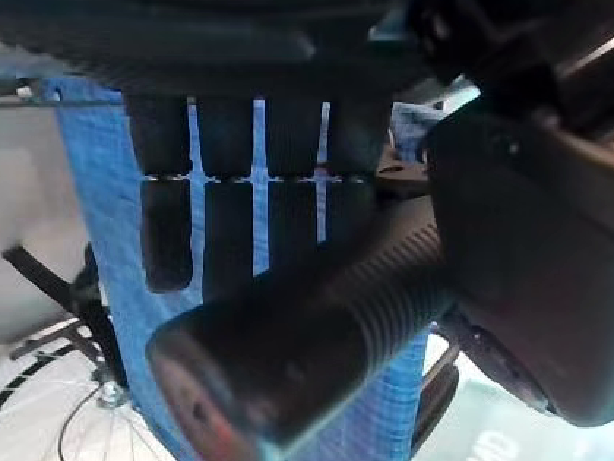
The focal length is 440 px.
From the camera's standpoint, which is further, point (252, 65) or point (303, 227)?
point (303, 227)

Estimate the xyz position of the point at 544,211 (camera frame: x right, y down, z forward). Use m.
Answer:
(0.035, -0.003, 0.069)

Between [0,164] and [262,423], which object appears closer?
[262,423]

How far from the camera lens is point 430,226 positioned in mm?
101

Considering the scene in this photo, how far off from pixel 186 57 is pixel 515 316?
71 mm

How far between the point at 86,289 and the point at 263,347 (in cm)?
68.8

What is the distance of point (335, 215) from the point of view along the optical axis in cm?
12.2

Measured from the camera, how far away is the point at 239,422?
0.07 meters

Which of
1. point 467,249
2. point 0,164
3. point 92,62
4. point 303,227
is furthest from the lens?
point 0,164

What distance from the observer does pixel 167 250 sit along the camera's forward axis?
12.3 centimetres

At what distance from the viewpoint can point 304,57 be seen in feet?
0.22

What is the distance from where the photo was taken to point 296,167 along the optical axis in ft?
0.42

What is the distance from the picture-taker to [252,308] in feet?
0.27

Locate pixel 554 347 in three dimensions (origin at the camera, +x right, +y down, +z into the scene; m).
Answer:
(0.042, 0.020, 0.078)

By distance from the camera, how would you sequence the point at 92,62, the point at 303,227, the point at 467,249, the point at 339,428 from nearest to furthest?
the point at 92,62 < the point at 467,249 < the point at 303,227 < the point at 339,428

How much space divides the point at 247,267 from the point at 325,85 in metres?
0.06

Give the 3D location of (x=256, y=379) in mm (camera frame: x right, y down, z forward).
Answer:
(-8, 25, 71)

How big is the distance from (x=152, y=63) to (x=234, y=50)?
13 mm

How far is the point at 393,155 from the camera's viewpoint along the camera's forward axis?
12.9 cm

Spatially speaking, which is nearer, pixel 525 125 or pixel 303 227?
pixel 525 125

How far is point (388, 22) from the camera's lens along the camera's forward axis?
0.07 m

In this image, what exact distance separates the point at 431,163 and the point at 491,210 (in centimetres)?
1.4
